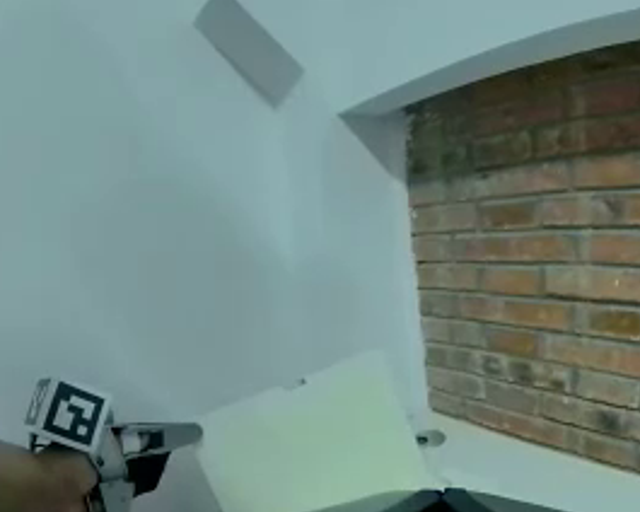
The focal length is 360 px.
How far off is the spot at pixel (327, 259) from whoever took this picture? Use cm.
Approx. 71.9 centimetres
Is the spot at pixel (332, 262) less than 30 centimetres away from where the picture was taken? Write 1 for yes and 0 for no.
0
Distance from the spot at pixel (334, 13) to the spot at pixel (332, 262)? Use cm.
Approx. 48.0 centimetres
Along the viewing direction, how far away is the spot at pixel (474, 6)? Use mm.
Approx. 427 millimetres
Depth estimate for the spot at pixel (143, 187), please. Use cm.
Approx. 70.8 centimetres
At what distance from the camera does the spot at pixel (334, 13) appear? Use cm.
Approx. 67.0 centimetres
